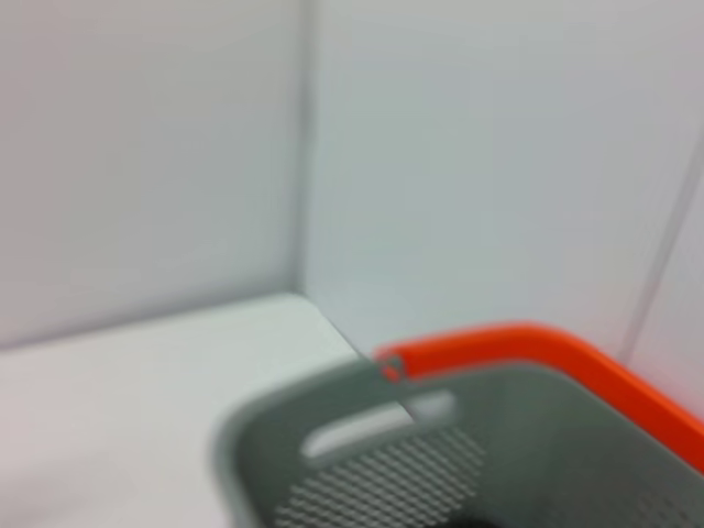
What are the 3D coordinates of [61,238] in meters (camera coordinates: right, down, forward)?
(-0.272, -0.027, 0.613)

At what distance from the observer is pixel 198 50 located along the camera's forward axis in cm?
60.6

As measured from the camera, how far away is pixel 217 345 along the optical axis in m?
0.691

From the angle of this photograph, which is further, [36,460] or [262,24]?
[262,24]

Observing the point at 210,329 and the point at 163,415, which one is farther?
the point at 210,329

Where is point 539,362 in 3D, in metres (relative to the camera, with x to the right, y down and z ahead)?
(0.122, 0.064, 0.450)

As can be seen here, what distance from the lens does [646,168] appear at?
40.3cm

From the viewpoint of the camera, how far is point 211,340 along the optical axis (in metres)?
0.698

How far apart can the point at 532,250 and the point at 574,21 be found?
0.157 metres

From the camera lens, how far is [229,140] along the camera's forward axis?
659 millimetres

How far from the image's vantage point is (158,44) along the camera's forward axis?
0.585 metres

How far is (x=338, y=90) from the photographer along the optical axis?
0.663m

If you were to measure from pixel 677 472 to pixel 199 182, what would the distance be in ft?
1.584

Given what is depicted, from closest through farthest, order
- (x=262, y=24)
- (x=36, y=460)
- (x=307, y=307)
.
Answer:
(x=36, y=460) → (x=262, y=24) → (x=307, y=307)

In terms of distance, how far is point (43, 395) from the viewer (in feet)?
1.982

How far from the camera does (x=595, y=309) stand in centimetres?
45.3

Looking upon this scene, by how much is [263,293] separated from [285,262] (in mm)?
45

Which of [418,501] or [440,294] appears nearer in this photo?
[418,501]

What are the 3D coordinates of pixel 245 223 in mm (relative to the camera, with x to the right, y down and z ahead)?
(-122, -47, 718)

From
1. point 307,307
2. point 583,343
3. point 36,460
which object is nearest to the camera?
point 583,343

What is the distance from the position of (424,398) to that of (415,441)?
0.036 m

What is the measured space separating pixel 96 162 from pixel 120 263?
0.359 feet

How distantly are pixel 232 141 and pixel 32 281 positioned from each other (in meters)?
0.227
